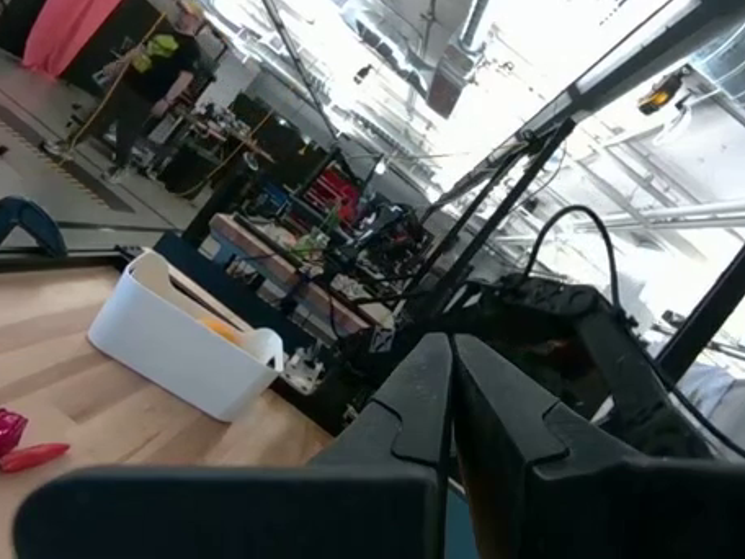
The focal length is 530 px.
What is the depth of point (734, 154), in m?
3.433
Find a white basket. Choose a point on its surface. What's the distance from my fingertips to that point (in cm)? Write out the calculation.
Where the fingertips would meet: pixel (456, 362), depth ≈ 11.0 cm
White basket: pixel (147, 330), depth ≈ 53.0 cm
Forward = object depth - fingertip depth = 53.0 - 11.0 = 42.0 cm
Right of the fingertips ≈ -27.1 cm
Down from the fingertips ≈ 4.2 cm
Total distance = sqrt(forward^2 + right^2 + down^2) = sqrt(42.0^2 + (-27.1)^2 + 4.2^2) = 50.2 cm
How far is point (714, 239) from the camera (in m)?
4.169
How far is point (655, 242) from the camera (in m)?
4.818
